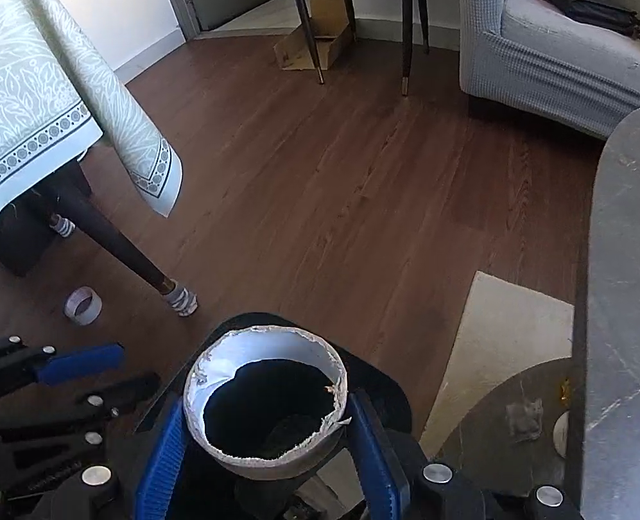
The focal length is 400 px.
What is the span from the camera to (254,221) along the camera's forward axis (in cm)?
87.8

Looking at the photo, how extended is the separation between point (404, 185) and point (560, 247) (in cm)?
38.1

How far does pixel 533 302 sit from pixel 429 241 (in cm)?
24.4

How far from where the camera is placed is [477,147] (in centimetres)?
95.8

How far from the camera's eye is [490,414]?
0.43 m

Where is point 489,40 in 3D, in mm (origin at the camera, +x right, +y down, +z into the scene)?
(418, -526, 774)

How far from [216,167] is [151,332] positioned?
0.50m

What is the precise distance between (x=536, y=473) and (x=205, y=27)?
2360 millimetres

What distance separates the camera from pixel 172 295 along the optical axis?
690mm

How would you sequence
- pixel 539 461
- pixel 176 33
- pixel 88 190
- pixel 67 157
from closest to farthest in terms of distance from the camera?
pixel 67 157 → pixel 539 461 → pixel 88 190 → pixel 176 33

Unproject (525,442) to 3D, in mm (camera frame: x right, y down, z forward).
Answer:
(262, 213, 401)

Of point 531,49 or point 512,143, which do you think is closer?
point 531,49

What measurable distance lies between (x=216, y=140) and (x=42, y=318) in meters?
0.71

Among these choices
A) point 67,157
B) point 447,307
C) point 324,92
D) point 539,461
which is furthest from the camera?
point 324,92

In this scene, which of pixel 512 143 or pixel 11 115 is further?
pixel 512 143

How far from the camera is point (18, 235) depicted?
0.84m

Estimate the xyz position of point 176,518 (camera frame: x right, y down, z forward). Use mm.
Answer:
(-124, 233, 283)

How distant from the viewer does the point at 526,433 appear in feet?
1.34

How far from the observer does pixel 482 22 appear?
745mm

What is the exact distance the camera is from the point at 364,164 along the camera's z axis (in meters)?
0.95

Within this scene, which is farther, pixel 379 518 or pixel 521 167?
pixel 521 167

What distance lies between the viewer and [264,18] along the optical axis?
1.87m

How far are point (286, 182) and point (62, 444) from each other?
0.87 metres
